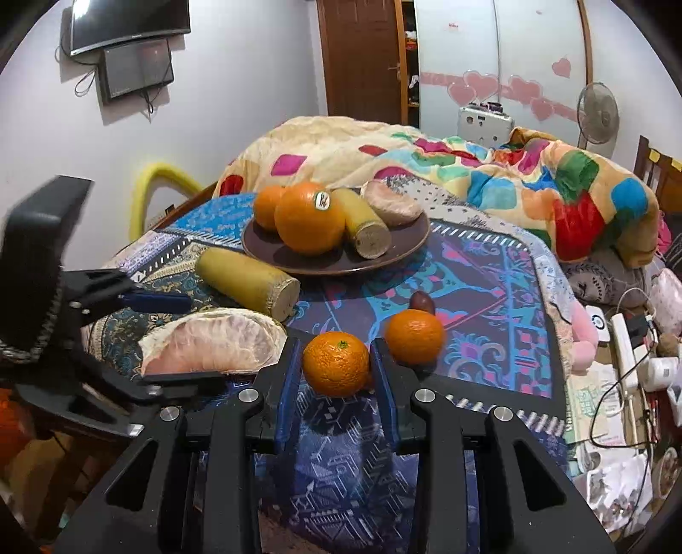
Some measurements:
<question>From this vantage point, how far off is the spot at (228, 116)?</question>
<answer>1387 mm</answer>
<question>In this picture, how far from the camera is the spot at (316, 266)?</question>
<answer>226 mm</answer>
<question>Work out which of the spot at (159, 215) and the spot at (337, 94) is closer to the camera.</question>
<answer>the spot at (159, 215)</answer>
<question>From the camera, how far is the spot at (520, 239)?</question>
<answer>256 mm</answer>
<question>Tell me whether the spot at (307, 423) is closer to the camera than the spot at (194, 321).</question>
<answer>yes</answer>
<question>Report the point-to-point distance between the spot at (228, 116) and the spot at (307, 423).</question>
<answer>1846 mm</answer>
